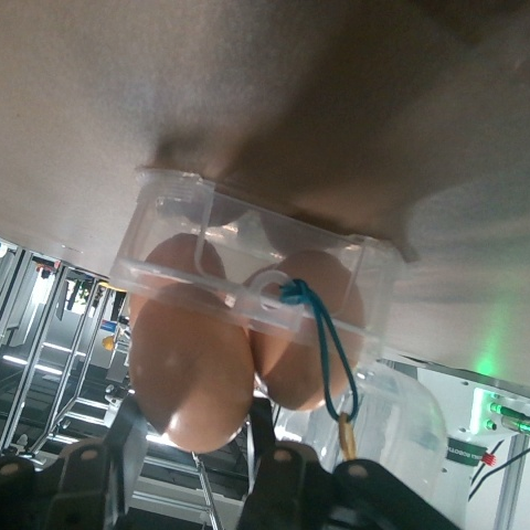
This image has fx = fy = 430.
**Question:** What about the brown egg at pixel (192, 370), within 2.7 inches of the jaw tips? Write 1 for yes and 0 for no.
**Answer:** 1

